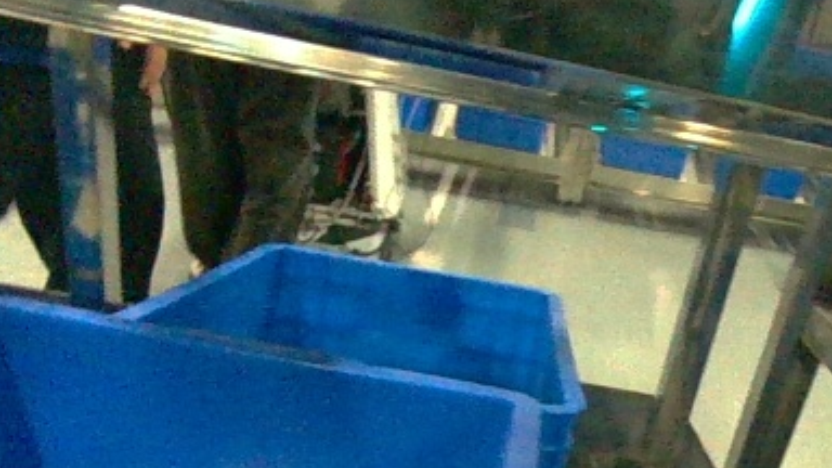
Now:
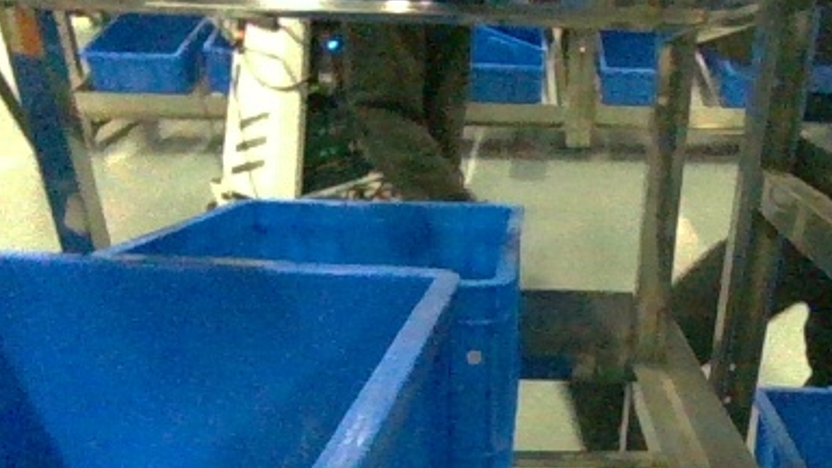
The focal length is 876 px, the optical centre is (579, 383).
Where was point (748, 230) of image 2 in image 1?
[787, 355]
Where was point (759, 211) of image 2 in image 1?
[801, 339]
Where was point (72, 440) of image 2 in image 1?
out of view
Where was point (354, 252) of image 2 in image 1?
[377, 316]
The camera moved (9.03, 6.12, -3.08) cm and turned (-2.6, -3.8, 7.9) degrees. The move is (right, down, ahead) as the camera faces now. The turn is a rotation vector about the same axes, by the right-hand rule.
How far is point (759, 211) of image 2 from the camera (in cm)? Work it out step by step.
Match in image 1: (801, 339)
Lens distortion: small
Corrected for the turn = (801, 339) rotated by (2.6, 3.8, -7.9) degrees = (854, 263)
Parallax in x = 854 − 759 = 95 px
Pixels from centre = 854 − 579 = 275 px
Depth = (focal length × move right − pixels from centre × move ahead) / parallax = (876 × 9.03 − 275 × (-3.08)) / 95 = (7910.28 − (-847)) / 95 = 8757.28 / 95 = 92.2 cm
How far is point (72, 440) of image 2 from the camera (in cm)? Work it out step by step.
Match in image 1: out of view, so can't triangulate
Depth by eye ≈ 62.6 cm
